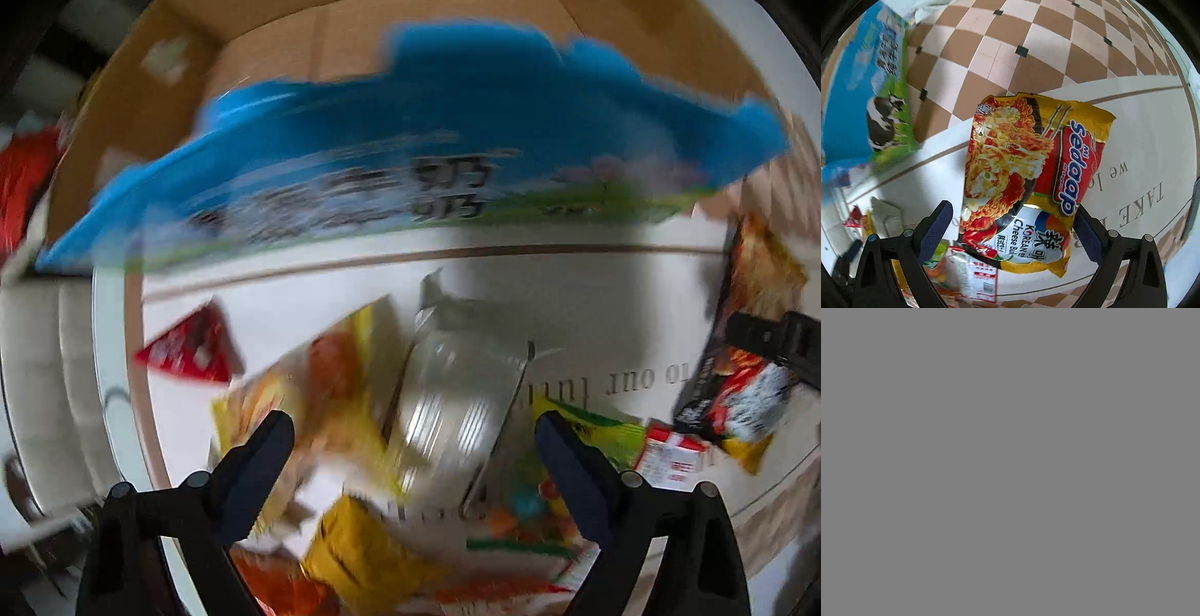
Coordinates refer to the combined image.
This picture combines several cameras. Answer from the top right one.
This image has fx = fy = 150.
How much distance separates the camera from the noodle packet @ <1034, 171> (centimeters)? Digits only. 7.1
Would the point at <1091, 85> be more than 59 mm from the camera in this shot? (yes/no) yes
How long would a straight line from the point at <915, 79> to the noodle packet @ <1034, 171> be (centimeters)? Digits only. 13.6
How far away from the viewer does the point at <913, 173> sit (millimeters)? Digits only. 112
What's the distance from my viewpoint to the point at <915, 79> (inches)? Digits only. 4.1
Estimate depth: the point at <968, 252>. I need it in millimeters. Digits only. 77
